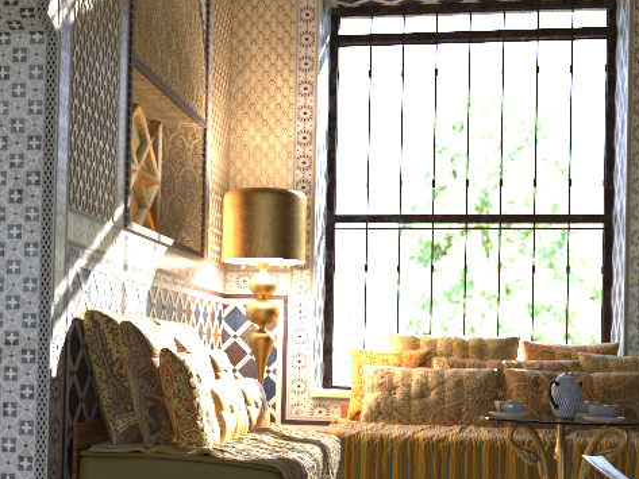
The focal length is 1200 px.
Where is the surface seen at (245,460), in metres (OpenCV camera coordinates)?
(-0.42, 1.25, 6.66)

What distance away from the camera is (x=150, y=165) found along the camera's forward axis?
9.80m

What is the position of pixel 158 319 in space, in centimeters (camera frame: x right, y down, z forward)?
(-121, 60, 896)

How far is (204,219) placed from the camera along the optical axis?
10450 mm

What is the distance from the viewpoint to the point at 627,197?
11126 mm

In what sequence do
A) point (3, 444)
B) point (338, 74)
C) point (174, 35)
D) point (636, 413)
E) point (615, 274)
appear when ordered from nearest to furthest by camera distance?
point (3, 444)
point (174, 35)
point (636, 413)
point (615, 274)
point (338, 74)

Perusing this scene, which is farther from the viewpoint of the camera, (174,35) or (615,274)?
(615,274)

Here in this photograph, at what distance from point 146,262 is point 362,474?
2694mm

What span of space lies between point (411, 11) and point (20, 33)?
651 cm

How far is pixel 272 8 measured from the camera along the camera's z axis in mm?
11714

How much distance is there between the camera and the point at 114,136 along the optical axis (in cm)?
778

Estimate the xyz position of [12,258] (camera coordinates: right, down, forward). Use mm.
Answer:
(-1703, 102, 6547)

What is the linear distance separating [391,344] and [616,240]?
95.3 inches

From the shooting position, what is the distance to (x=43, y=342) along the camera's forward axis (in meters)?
6.46

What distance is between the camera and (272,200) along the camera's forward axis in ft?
34.0

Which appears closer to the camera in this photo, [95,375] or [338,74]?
[95,375]

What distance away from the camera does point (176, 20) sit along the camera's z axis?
31.0ft

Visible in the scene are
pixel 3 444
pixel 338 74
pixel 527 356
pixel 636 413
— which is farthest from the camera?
pixel 338 74

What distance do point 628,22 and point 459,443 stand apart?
13.9ft

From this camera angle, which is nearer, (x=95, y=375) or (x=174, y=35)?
(x=95, y=375)

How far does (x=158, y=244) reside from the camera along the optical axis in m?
8.94

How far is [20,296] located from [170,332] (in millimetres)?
1963

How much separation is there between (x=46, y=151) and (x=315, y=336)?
5378 millimetres
